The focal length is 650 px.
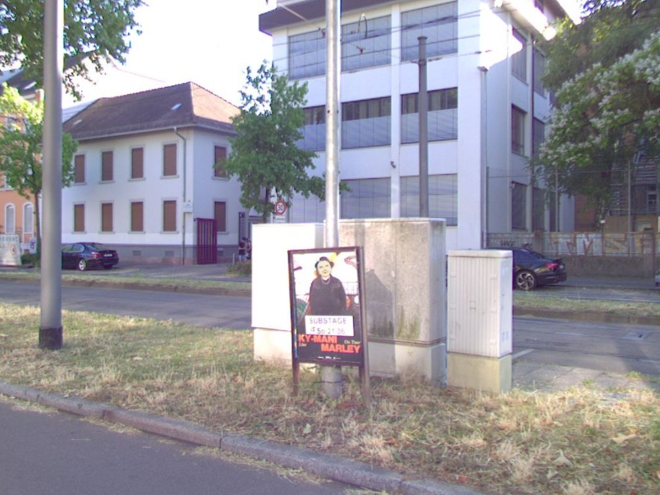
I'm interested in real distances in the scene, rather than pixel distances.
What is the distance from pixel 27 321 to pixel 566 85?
21.4m

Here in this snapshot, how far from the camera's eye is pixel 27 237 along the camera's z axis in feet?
148

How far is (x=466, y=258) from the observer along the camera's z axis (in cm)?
566

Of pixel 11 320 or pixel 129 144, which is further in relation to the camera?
pixel 129 144

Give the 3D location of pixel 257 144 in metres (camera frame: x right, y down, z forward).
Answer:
(-3.22, -4.42, 28.53)

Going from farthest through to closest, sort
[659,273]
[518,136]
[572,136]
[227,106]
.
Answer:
[227,106] > [518,136] > [572,136] > [659,273]

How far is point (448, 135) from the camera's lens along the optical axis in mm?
29121

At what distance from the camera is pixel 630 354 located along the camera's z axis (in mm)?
9338

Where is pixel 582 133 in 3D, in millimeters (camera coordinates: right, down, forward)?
(9675, -4285, 25908)

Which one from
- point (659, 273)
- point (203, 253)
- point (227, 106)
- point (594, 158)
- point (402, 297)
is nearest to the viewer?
point (402, 297)

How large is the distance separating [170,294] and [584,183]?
17730mm

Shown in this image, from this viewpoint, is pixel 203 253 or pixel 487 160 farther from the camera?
pixel 203 253

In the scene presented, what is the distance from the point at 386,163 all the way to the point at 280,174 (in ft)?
19.3

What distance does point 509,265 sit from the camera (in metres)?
5.55

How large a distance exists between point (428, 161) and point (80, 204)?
1258 inches

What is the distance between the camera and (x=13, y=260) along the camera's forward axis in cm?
3649

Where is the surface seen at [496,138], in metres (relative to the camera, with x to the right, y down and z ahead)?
(7.54, -4.81, 30.28)

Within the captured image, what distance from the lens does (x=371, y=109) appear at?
3154cm

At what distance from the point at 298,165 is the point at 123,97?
78.4 ft

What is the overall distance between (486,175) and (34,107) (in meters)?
26.0

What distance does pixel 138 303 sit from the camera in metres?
16.1

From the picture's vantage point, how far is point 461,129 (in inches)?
1128

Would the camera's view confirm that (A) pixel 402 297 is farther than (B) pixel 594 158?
No
